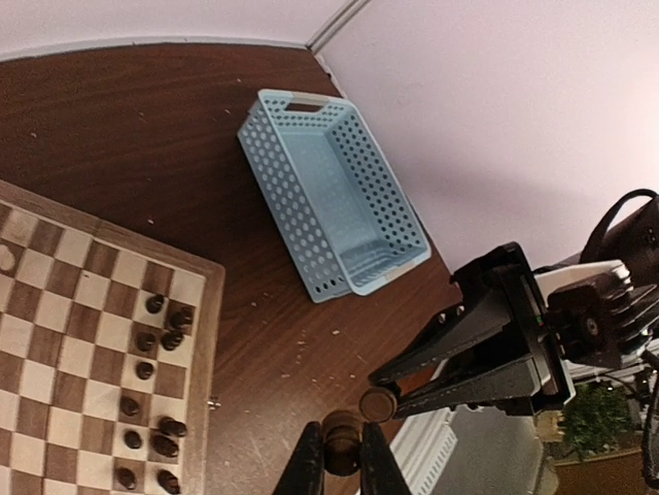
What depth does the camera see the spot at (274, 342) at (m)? 0.391 meters
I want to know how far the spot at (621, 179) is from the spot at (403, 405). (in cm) 66.0 centimeters
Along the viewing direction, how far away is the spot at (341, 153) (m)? 0.592 meters
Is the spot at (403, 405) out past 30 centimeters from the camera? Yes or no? no
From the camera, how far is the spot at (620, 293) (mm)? 89 millimeters
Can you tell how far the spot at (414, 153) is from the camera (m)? 0.742 meters
